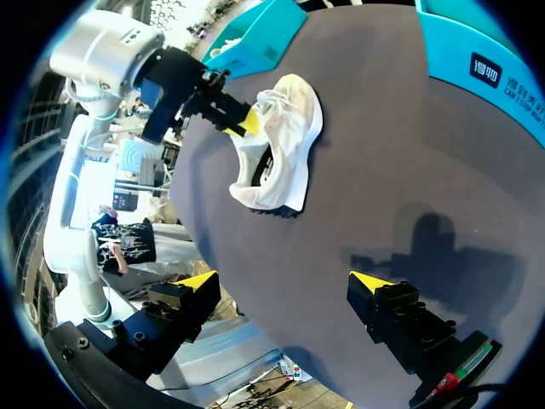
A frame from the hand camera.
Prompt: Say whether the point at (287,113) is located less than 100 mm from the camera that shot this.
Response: No.

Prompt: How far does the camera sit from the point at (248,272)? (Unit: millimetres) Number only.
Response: 402

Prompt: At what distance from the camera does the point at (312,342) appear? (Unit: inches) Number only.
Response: 11.1

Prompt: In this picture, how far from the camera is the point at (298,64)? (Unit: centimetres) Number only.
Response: 34.9

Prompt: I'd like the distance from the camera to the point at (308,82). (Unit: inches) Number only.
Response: 12.9

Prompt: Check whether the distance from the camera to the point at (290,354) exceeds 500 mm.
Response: No.

